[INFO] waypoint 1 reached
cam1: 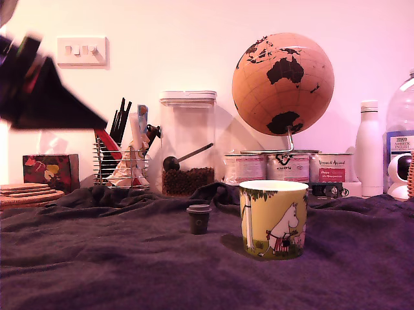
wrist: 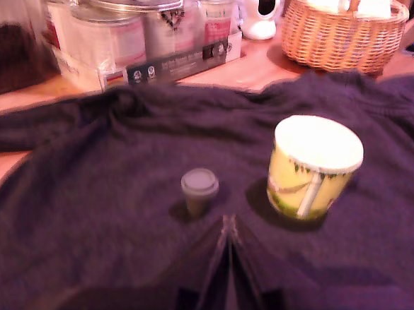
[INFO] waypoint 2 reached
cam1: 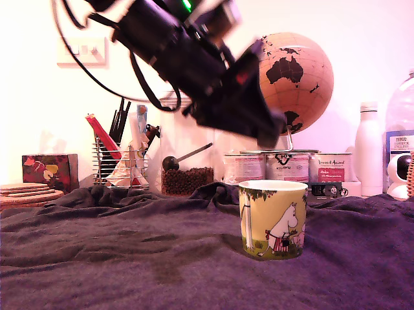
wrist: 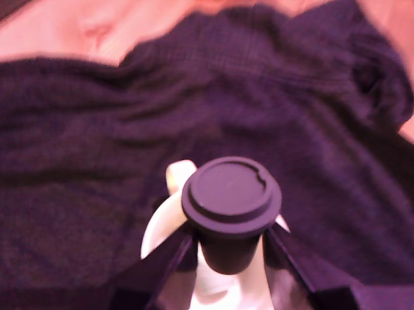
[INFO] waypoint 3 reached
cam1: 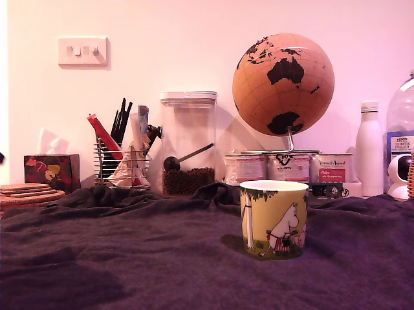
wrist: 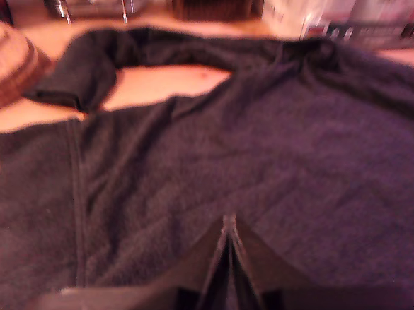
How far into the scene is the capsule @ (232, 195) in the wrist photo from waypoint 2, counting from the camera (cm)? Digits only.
11.1
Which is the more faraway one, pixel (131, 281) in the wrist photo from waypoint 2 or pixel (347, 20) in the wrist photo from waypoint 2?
pixel (347, 20) in the wrist photo from waypoint 2
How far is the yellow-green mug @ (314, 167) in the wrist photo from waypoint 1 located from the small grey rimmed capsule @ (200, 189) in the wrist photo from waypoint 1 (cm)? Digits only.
10.5
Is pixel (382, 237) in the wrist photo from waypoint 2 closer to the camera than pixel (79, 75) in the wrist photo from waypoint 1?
Yep.
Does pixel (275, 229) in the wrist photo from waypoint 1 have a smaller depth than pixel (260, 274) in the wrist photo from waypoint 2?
Nope.
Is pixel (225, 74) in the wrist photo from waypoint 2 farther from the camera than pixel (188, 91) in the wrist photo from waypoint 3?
Nope.
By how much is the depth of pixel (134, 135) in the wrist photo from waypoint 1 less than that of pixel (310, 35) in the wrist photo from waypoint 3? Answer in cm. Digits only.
7.0
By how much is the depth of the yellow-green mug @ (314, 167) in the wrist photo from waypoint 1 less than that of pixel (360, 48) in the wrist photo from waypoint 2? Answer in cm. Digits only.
5.3
